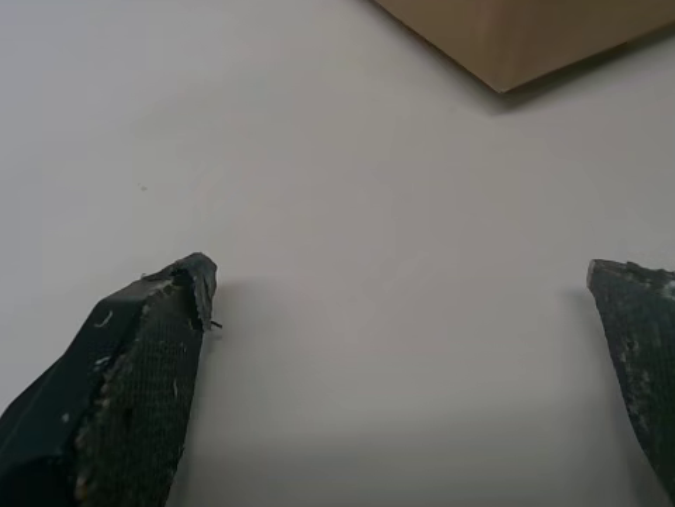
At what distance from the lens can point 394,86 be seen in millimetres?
158

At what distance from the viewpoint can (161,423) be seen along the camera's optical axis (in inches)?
3.10

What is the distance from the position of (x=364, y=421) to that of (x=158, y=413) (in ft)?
0.11

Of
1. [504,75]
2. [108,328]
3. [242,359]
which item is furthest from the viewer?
[504,75]

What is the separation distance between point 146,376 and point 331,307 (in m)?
0.04

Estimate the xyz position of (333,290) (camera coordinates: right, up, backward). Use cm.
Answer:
(-0.1, -0.7, -11.2)

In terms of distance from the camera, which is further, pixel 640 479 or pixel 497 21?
pixel 497 21

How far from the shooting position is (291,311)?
11.0 centimetres

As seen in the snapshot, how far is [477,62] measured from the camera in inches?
5.59

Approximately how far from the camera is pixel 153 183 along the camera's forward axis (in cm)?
13.1

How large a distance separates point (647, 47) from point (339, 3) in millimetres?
100

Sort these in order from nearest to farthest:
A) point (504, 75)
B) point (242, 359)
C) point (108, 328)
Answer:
point (108, 328)
point (242, 359)
point (504, 75)

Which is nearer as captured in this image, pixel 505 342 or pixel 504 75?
pixel 505 342

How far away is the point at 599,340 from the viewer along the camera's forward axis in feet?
0.34

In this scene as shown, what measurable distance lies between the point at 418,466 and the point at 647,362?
0.127 ft

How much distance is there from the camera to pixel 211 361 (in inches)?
4.08

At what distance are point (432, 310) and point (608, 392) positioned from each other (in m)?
0.03

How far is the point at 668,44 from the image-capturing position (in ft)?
0.55

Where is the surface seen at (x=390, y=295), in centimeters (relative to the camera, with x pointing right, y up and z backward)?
(1.1, -0.8, -11.1)

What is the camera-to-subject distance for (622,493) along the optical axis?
88 mm

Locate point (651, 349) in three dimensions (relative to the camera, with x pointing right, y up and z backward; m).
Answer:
(0.045, -0.014, -0.079)

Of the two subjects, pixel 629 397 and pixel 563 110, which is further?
pixel 563 110
